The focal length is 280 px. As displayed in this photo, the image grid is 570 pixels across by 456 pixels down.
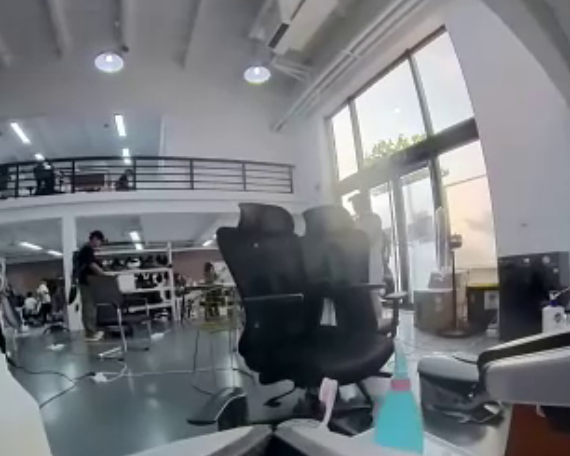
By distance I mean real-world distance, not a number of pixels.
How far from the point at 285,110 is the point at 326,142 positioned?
4.670ft

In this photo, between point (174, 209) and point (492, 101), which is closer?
point (492, 101)

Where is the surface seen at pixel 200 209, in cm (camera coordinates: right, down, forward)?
(-172.2, -41.7, 568.3)

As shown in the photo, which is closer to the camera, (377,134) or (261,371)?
(261,371)

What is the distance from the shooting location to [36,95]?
4.619 m

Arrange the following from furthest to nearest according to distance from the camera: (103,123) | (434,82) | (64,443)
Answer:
(103,123) → (434,82) → (64,443)

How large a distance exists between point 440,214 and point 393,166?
1292mm

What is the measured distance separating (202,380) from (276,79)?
661.8cm

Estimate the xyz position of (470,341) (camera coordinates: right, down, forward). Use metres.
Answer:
(1.947, 1.082, 2.475)

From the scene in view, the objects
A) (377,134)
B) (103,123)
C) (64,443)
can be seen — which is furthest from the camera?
(103,123)

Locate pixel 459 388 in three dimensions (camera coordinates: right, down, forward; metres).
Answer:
(0.950, 0.799, 1.208)

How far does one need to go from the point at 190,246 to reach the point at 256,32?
4.860 metres

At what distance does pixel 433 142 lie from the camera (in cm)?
416.5

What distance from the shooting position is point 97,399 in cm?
148.6

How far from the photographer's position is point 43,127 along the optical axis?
516.9cm

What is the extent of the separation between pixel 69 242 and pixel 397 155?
20.147 feet

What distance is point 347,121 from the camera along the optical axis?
19.635 feet

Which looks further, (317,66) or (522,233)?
(317,66)

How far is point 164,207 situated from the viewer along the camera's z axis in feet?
17.711

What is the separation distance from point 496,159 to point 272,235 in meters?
3.194

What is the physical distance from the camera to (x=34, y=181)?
15.336 ft

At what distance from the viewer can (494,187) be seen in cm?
305.7

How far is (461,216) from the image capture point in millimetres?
3753
